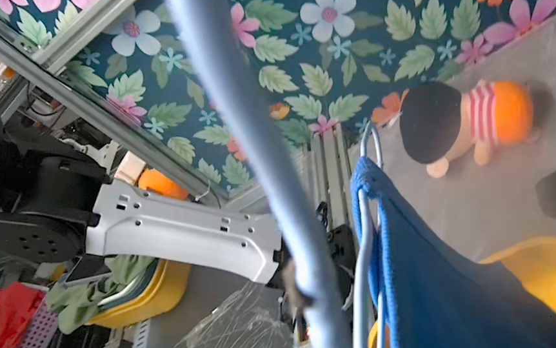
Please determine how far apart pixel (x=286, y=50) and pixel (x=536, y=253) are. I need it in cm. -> Approximately 48.3 cm.
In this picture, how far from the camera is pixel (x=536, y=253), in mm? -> 397 mm, roughly.
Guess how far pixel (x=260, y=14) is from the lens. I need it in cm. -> Pixel (x=260, y=14) sits about 68.4 cm away.
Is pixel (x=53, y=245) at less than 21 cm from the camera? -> no
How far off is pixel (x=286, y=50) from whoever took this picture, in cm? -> Approximately 72.5 cm.
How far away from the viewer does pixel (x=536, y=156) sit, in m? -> Close to 0.517 m.
